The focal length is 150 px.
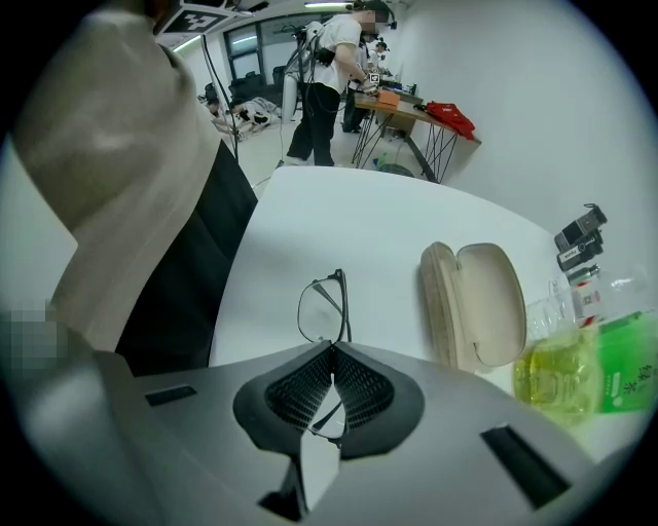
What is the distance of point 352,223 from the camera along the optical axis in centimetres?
23.1

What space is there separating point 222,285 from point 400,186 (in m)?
0.35

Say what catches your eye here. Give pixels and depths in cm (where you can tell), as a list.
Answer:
- person [332, 64]
- case [474, 303]: 16.5 cm

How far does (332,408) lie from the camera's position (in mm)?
130

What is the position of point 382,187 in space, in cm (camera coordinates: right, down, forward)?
(9.8, -14.8, 27.3)

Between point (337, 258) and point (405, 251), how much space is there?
0.331 feet

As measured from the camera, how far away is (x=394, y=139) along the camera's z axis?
196.5 cm

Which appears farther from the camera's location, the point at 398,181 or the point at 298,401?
the point at 398,181

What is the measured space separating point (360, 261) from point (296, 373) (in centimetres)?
15.9

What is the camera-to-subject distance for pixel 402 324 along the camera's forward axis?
0.17 metres

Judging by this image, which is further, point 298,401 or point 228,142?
point 228,142

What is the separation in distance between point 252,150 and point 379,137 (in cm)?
188.5

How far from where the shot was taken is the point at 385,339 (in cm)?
16.3

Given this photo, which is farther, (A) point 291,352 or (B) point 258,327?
(B) point 258,327

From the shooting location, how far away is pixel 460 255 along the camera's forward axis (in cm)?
18.8

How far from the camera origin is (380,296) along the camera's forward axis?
18.5 centimetres

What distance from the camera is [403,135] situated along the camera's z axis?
6.366 ft

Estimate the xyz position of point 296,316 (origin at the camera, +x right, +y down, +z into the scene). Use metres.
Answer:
(-0.041, 0.060, 0.171)
